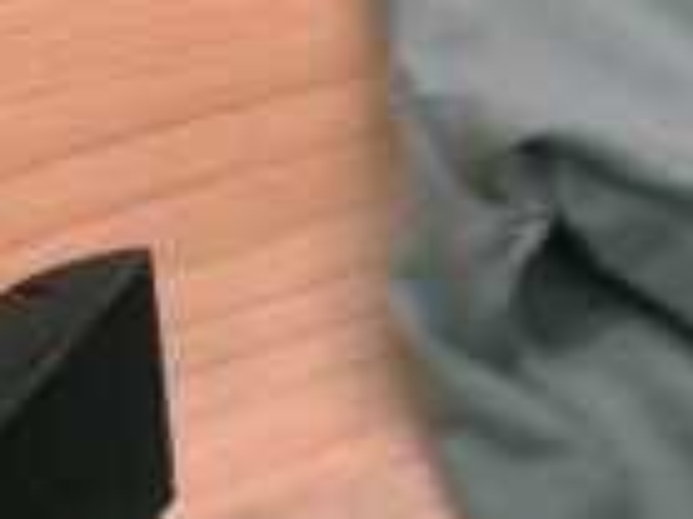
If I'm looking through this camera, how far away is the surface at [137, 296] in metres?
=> 0.089 m
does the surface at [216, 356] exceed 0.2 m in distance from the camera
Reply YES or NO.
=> NO
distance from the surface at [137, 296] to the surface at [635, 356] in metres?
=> 0.067 m
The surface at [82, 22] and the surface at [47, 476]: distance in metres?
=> 0.105 m
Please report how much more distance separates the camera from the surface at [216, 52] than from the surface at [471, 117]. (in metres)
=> 0.041 m
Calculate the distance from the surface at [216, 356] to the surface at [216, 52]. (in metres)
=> 0.049 m
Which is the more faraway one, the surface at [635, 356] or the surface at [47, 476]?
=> the surface at [635, 356]
